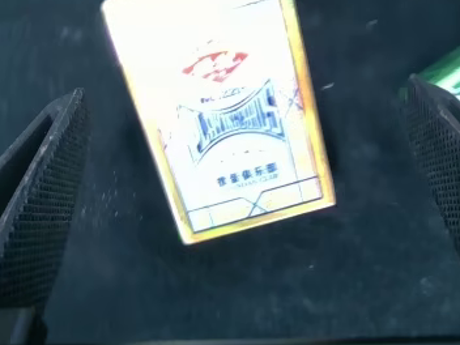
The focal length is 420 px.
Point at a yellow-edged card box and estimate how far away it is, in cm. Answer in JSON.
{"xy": [220, 93], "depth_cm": 14.9}
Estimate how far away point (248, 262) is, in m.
0.19
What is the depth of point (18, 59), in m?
0.16
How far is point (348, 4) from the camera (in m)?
0.16
